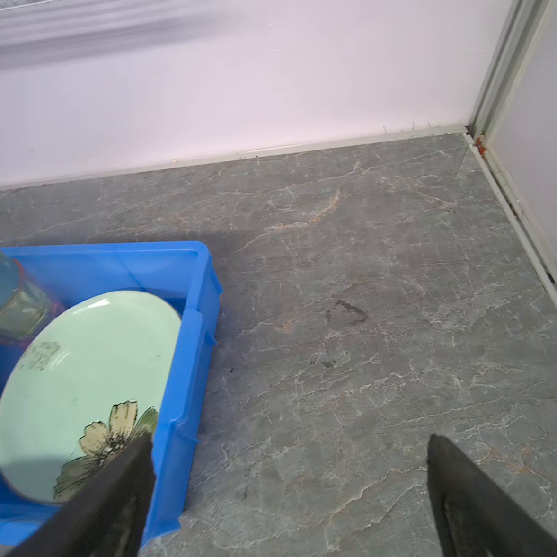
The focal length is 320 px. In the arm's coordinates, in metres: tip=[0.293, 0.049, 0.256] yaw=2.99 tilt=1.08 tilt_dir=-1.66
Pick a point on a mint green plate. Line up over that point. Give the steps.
Mint green plate: pixel (83, 391)
Going straight down, the gripper lands at: (319, 493)
Error right in the picture ≈ -0.240 m
Error up in the picture ≈ 0.086 m
Picture right, in the arm's axes = (cos(yaw), sin(yaw)) = (cos(2.99), sin(2.99)) = (-0.989, 0.151)
Picture up, in the arm's axes = (-sin(yaw), cos(yaw)) = (-0.151, -0.989)
Move = error right * picture right + error up * picture up = -0.240 * (-0.989, 0.151) + 0.086 * (-0.151, -0.989) = (0.224, -0.121) m
Target = tip + move = (0.293, 0.049) + (0.224, -0.121) = (0.517, -0.072) m
Length of the move = sqrt(0.224^2 + (-0.121)^2) = 0.255 m
Lined up before the move (within 0.02 m)? 0.255 >= 0.02, so no
